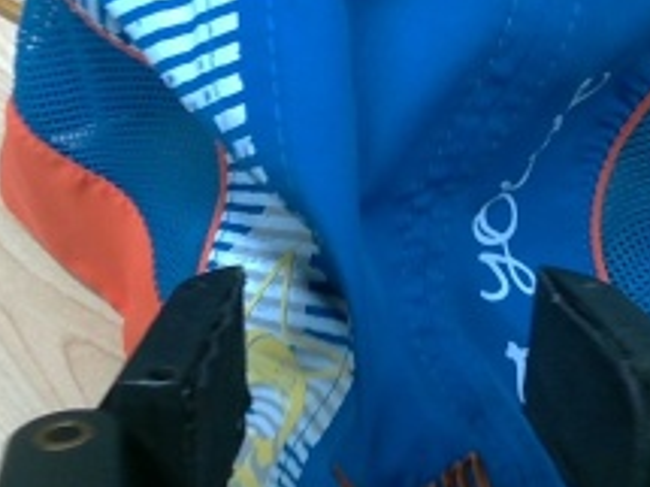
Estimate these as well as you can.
more distant of pixel (46, 231) / pixel (536, 231)	pixel (46, 231)
measured distance pixel (406, 237) to pixel (46, 231)	0.111 m
pixel (340, 373) to pixel (182, 355) dist	0.042 m
Distance (pixel (572, 406), pixel (536, 231))	0.037 m
camera range to pixel (182, 355)	0.075 m
nearest pick (pixel (406, 237), pixel (572, 406))	pixel (572, 406)
pixel (340, 373) depth from viewpoint	0.111 m
